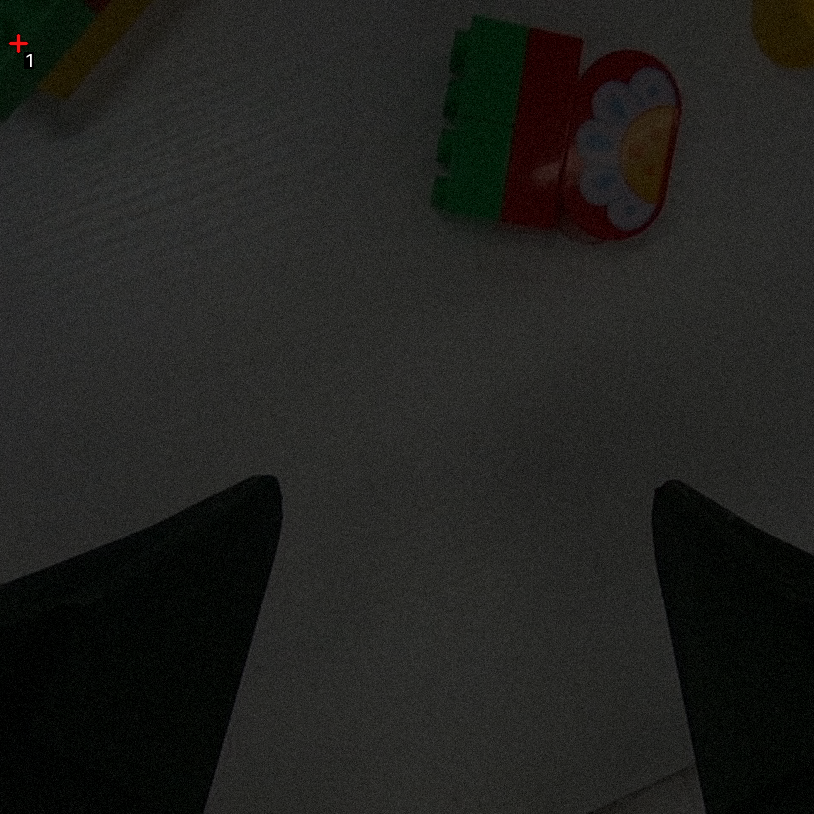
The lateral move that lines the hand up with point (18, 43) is 0.13m to the left.
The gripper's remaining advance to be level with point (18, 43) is 0.13m.
